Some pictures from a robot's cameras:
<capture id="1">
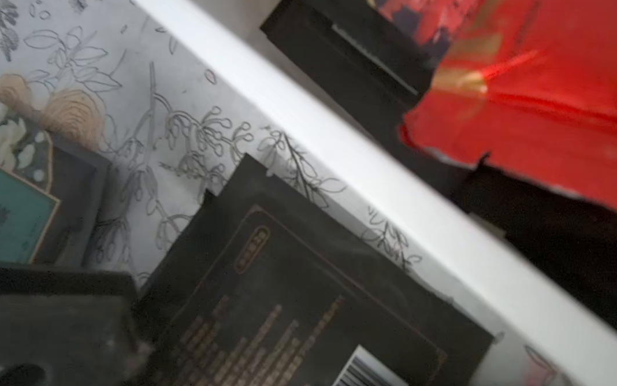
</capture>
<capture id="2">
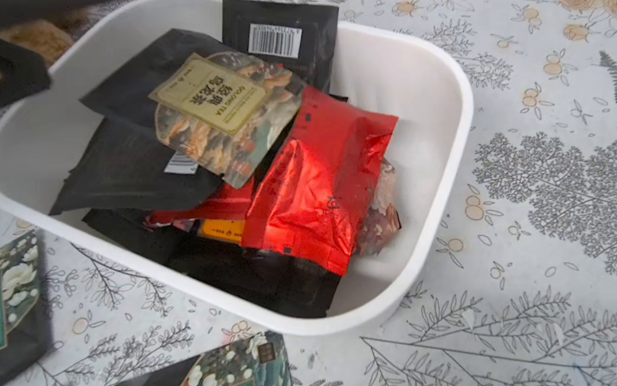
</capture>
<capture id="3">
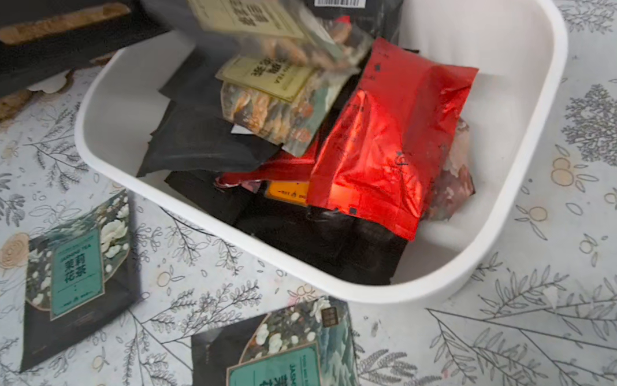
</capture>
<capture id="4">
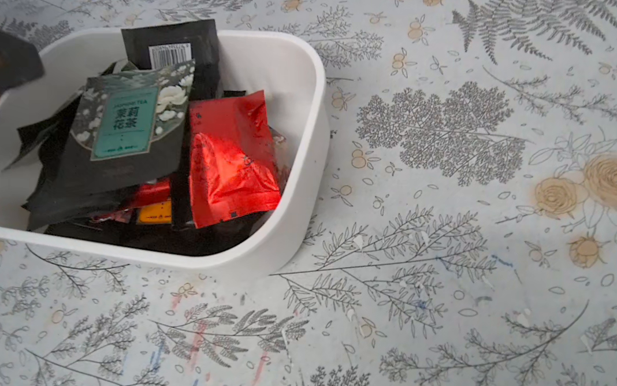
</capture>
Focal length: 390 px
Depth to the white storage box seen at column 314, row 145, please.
24.6 centimetres, roughly.
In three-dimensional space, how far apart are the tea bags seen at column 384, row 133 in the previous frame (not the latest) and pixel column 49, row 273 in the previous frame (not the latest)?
Looks like 24.5 centimetres.
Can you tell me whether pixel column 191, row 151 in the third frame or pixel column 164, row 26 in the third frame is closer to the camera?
That would be pixel column 164, row 26 in the third frame.
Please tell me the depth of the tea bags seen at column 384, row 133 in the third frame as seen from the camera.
It's roughly 16.4 centimetres from the lens.
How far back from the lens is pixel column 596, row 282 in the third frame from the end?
Pixel column 596, row 282 in the third frame from the end sits about 18.5 centimetres away.
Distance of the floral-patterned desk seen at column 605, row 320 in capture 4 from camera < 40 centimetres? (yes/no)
yes
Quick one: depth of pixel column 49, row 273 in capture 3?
28.7 centimetres.
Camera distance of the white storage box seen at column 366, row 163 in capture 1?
It's about 4.8 centimetres away.
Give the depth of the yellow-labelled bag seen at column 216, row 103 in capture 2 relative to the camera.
I'd estimate 21.4 centimetres.
